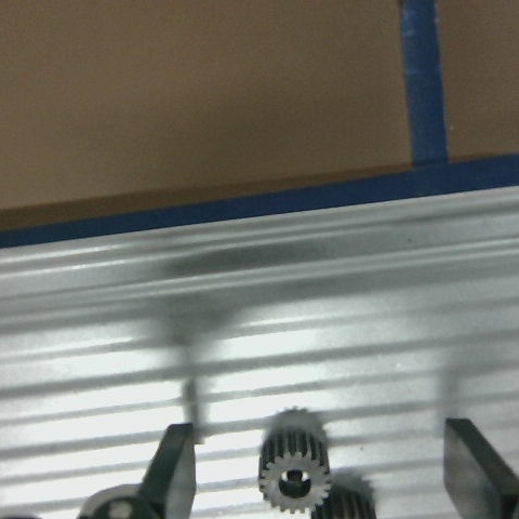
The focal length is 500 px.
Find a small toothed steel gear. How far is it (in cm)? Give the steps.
Pixel: (293, 464)
Edge pixels: (260, 468), (329, 468)
Size in pixels = 329 - 260 = 69 px
Real size ~ 2.0 cm
Depth = focal length * real size / size in pixels = 500 * 2.0 / 69 = 14.5 cm
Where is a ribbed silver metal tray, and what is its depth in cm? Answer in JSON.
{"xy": [394, 318], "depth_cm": 14.6}
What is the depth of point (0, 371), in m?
0.148
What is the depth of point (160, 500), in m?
0.112
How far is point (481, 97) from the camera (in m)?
0.135
